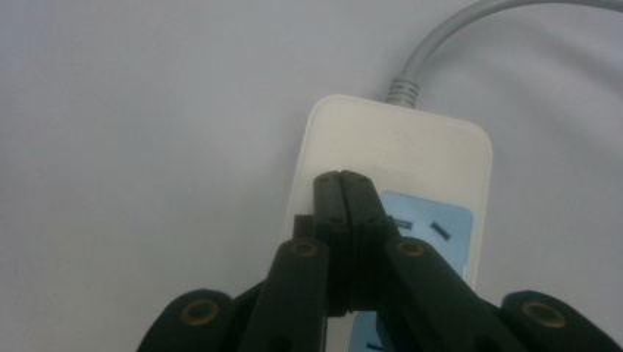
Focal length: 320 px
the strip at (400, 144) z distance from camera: 5 inches
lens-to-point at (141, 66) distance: 6 inches
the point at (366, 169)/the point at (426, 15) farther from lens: the point at (426, 15)
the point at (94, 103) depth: 6 inches
